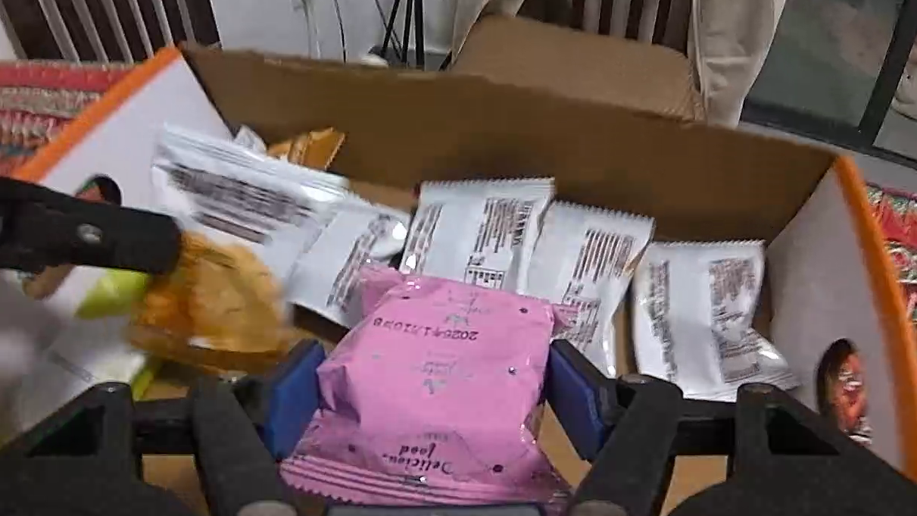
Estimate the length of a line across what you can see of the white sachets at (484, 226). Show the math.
Actual size: about 5.0 cm
Edge pixels: (414, 213), (537, 236)
Size in the image = sqrt((537 - 414)^2 + (236 - 213)^2) = 125 px
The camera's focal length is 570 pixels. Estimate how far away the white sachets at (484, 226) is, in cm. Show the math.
Distance = focal length * actual size / size in the image = 570 * 5.0 / 125 = 22.8 cm
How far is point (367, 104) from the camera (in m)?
0.250
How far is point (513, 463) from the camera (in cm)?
11.3
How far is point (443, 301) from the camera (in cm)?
15.1
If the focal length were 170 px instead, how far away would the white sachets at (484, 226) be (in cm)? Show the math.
Distance = focal length * actual size / size in the image = 170 * 5.0 / 125 = 6.8 cm
